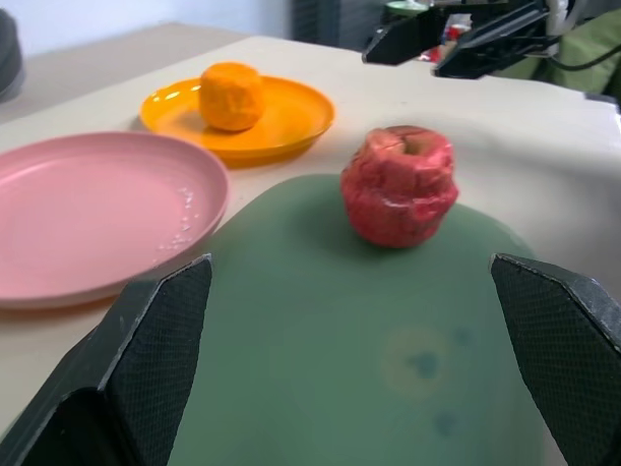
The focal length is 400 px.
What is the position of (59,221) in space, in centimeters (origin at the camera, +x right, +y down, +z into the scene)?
(-17.4, -0.8, 27.8)

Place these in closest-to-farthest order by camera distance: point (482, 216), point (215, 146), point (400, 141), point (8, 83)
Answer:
point (400, 141), point (482, 216), point (215, 146), point (8, 83)

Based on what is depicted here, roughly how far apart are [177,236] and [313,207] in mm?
101

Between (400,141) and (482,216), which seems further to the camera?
(482,216)

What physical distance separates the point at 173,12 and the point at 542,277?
2.985 feet

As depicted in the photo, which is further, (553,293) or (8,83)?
(8,83)

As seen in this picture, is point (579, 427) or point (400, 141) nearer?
point (579, 427)

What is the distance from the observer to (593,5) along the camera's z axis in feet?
0.89

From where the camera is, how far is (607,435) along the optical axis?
0.203ft

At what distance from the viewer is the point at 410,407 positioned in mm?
182

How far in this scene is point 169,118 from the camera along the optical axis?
16.43 inches

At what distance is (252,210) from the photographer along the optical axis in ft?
0.99

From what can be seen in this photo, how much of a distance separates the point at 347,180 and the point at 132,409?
211 mm

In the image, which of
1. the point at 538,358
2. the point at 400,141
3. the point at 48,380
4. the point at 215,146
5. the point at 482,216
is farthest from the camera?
the point at 215,146

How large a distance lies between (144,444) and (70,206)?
27.6cm

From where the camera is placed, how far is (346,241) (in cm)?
27.5

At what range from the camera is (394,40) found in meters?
0.31

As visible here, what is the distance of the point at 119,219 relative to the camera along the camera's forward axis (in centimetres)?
28.3

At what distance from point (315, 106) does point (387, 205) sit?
0.25 meters

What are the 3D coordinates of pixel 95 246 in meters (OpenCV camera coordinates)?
(-0.139, 0.009, 0.260)

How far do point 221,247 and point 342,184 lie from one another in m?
0.09

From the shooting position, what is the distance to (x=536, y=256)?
0.895 feet

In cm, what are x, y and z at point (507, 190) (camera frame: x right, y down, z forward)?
(17.0, -3.6, 34.3)
